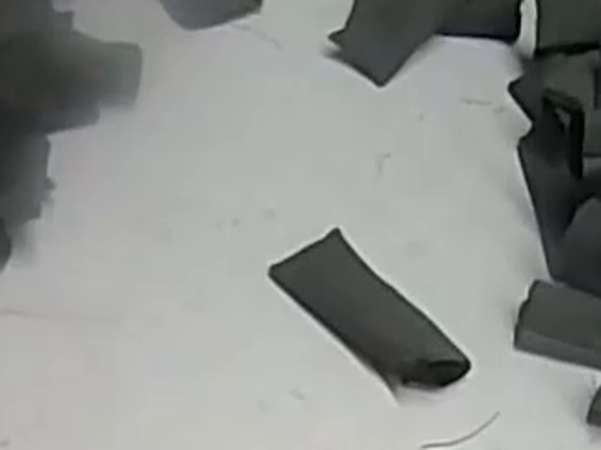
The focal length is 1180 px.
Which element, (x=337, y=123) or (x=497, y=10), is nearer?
(x=337, y=123)

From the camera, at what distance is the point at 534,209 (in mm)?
629

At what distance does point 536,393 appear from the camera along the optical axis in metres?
0.536

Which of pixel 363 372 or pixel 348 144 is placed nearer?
pixel 363 372

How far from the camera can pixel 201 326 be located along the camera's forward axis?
1.842 feet

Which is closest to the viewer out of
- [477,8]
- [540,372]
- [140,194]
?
[540,372]

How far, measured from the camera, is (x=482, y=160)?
65.7cm

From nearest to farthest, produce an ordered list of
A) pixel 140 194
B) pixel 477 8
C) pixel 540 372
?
pixel 540 372 < pixel 140 194 < pixel 477 8

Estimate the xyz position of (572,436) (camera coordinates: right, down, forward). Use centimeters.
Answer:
(12.3, 9.5, 52.3)

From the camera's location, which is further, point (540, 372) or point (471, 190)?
point (471, 190)

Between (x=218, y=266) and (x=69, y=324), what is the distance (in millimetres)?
78

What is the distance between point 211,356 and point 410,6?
0.944 ft

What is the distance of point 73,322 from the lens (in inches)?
21.92

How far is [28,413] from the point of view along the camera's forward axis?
514 millimetres

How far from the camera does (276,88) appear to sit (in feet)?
2.259

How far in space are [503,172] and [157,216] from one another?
19.1 cm

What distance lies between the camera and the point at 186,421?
519 mm

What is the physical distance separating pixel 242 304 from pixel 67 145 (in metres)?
0.136

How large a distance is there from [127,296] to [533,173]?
23.4 cm

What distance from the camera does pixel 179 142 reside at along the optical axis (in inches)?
25.55

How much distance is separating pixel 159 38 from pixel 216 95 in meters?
0.062

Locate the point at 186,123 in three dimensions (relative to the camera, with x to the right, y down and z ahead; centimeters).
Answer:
(-6.2, -5.5, 66.0)

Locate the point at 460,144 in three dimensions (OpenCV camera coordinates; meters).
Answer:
(0.090, -0.045, 0.665)
